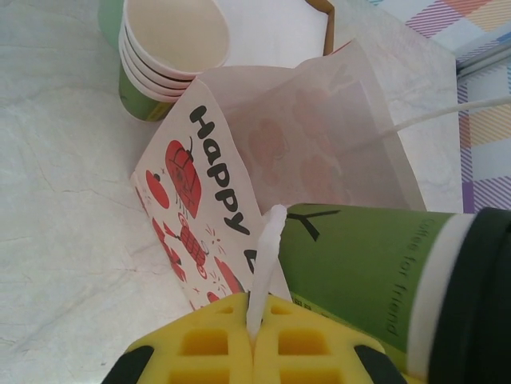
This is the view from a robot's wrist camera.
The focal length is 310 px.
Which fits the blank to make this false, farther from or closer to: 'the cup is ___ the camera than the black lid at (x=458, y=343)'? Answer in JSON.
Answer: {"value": "closer to"}
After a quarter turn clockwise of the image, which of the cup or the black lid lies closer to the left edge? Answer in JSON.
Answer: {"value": "the black lid"}
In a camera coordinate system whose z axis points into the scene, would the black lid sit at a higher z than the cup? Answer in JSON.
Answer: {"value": "no"}
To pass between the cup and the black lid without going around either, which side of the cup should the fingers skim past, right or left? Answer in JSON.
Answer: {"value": "right"}
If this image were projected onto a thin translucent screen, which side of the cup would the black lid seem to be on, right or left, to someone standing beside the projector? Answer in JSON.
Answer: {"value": "right"}
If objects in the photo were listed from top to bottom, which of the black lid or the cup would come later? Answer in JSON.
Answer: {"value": "the black lid"}
